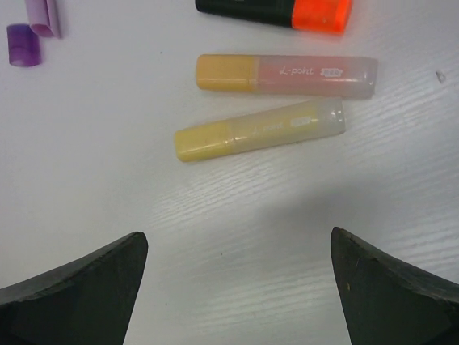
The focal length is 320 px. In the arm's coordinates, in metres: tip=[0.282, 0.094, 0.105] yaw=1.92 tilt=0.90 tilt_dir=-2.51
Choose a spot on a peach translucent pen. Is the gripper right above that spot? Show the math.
Peach translucent pen: at (348, 77)
Where the gripper would land: (279, 220)
Gap right in the image ≈ 0.047 m
Gap up in the image ≈ 0.089 m
Image right, in the arm's axes = (cos(yaw), sin(yaw)) = (cos(1.92), sin(1.92)) = (-0.342, 0.940)
Image up, in the arm's axes = (-sin(yaw), cos(yaw)) = (-0.940, -0.342)
Move = gap right × image right + gap up × image up = 0.047 × (-0.342, 0.940) + 0.089 × (-0.940, -0.342) = (-0.100, 0.014) m
Goal = tip + move = (0.282, 0.094) + (-0.100, 0.014) = (0.182, 0.108) m
Length of the move = √((-0.100)² + 0.014²) = 0.101 m
Lined up (within 0.02 m)? 0.101 ≥ 0.02, so no
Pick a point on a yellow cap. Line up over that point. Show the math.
Yellow cap: at (232, 73)
Where the gripper would land: (279, 220)
Gap right in the image ≈ -0.025 m
Gap up in the image ≈ 0.098 m
Image right, in the arm's axes = (cos(yaw), sin(yaw)) = (cos(1.92), sin(1.92)) = (-0.342, 0.940)
Image up, in the arm's axes = (-sin(yaw), cos(yaw)) = (-0.940, -0.342)
Move = gap right × image right + gap up × image up = -0.025 × (-0.342, 0.940) + 0.098 × (-0.940, -0.342) = (-0.084, -0.057) m
Goal = tip + move = (0.282, 0.094) + (-0.084, -0.057) = (0.198, 0.037) m
Length of the move = √((-0.084)² + (-0.057)²) = 0.102 m
Already lined up (within 0.02 m)? 0.102 ≥ 0.02, so no
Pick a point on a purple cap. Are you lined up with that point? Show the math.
Purple cap: at (23, 42)
Where the gripper would land: (279, 220)
Gap right in the image ≈ -0.214 m
Gap up in the image ≈ 0.148 m
Image right, in the arm's axes = (cos(yaw), sin(yaw)) = (cos(1.92), sin(1.92)) = (-0.342, 0.940)
Image up, in the arm's axes = (-sin(yaw), cos(yaw)) = (-0.940, -0.342)
Move = gap right × image right + gap up × image up = -0.214 × (-0.342, 0.940) + 0.148 × (-0.940, -0.342) = (-0.066, -0.252) m
Goal = tip + move = (0.282, 0.094) + (-0.066, -0.252) = (0.216, -0.158) m
Length of the move = √((-0.066)² + (-0.252)²) = 0.260 m
Lined up (within 0.02 m)? 0.260 ≥ 0.02, so no
